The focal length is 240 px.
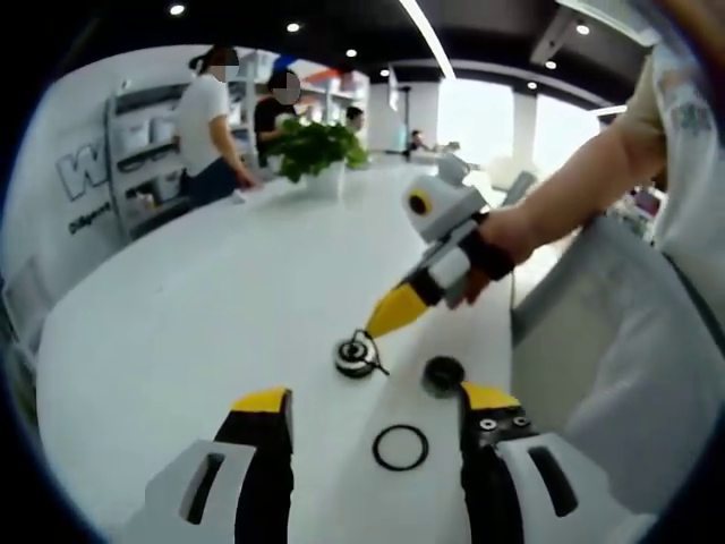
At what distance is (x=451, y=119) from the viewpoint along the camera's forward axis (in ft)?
13.141

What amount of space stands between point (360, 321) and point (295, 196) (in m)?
0.736

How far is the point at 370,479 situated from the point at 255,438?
0.134 metres

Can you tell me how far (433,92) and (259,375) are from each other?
561.1 centimetres

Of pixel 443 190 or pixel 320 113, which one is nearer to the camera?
pixel 443 190

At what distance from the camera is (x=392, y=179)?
114.0 cm

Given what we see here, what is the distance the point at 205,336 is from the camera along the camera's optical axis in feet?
0.869

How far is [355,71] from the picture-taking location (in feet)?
10.655

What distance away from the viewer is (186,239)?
569mm

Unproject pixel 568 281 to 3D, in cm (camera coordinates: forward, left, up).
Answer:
(23.0, -25.0, -0.5)

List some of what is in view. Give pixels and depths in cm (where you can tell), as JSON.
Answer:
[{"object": "metal wheel", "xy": [357, 358], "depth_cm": 22.5}, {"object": "loose ring", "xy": [376, 448]}]

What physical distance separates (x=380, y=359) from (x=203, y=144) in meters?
1.305

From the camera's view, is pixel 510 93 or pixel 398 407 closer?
pixel 398 407

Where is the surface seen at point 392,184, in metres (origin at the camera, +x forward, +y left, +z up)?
(1.021, -0.098, 0.421)

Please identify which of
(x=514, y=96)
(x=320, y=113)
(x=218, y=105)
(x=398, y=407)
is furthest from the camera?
(x=514, y=96)

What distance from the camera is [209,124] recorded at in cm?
78.8

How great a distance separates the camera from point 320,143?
68.8 cm

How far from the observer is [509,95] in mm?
3257
